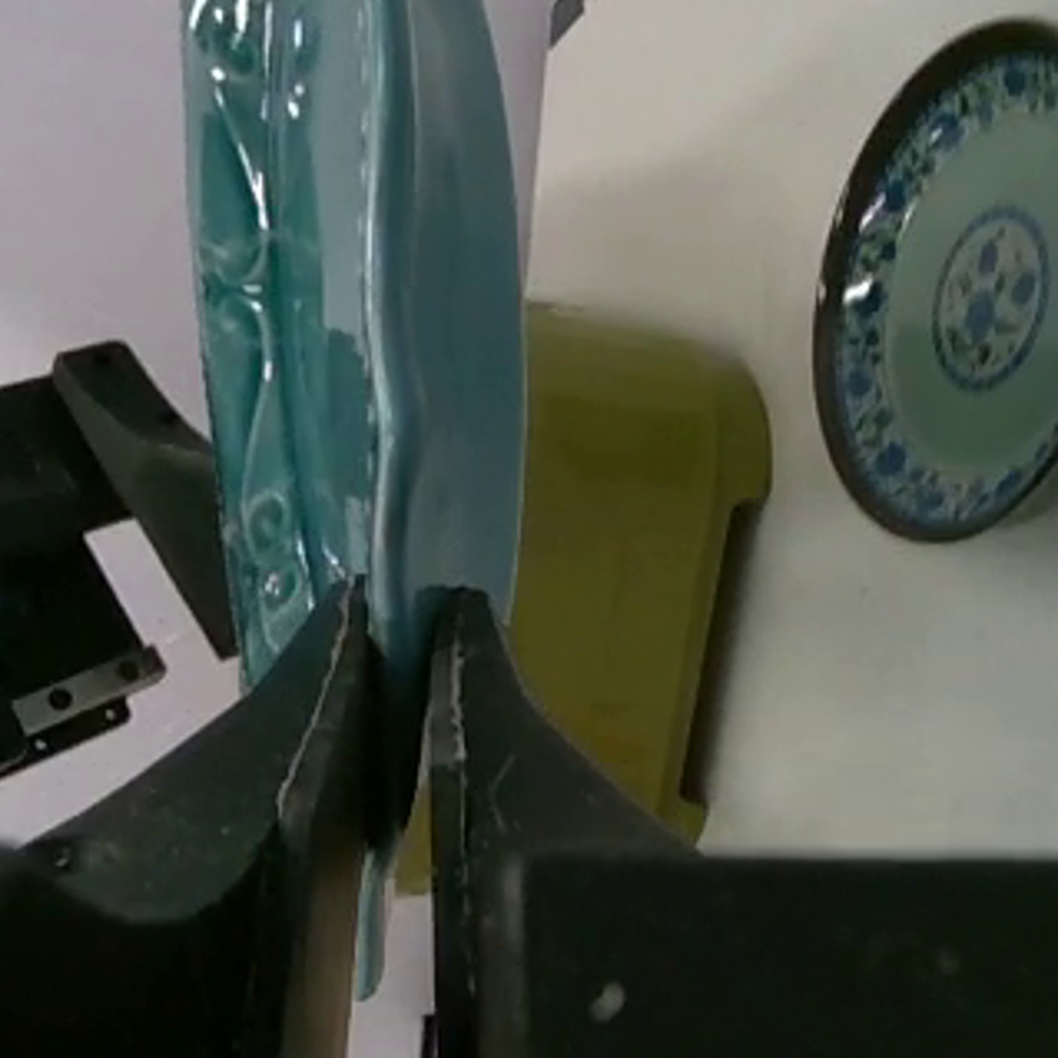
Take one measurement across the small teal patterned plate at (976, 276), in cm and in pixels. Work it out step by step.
Real size ≈ 14.7 cm
Edge pixels: (908, 534), (1043, 24)
Apparent size = √((1043 − 908)² + (534 − 24)²) = 528 px
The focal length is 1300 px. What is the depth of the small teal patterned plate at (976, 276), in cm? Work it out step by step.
Depth = focal length × real size / apparent size = 1300 × 14.7 / 528 = 36.2 cm
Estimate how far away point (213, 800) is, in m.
0.08
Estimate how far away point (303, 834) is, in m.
0.08
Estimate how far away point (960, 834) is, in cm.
37.0
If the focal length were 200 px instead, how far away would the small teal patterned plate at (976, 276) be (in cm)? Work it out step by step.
Depth = focal length × real size / apparent size = 200 × 14.7 / 528 = 5.6 cm
